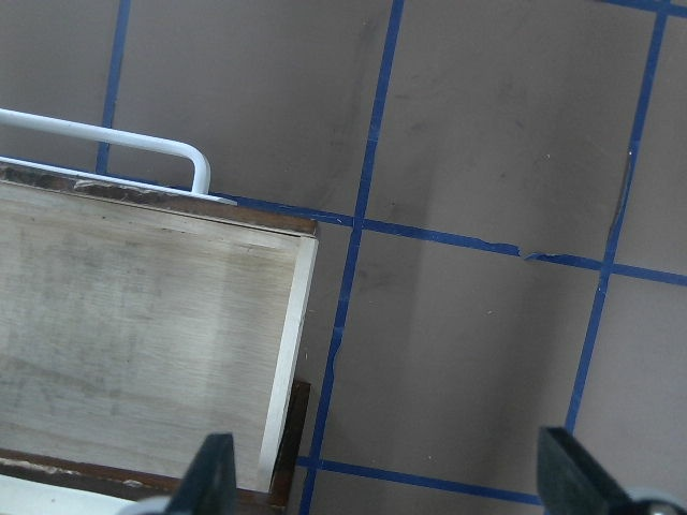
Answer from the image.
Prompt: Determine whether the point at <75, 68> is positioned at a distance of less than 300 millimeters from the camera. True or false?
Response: False

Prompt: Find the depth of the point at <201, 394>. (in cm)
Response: 33.8 centimeters

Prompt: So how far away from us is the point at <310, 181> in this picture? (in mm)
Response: 460 millimeters

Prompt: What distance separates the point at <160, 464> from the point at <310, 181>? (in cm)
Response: 26.0 centimeters

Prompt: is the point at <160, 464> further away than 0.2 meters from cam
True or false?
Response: True

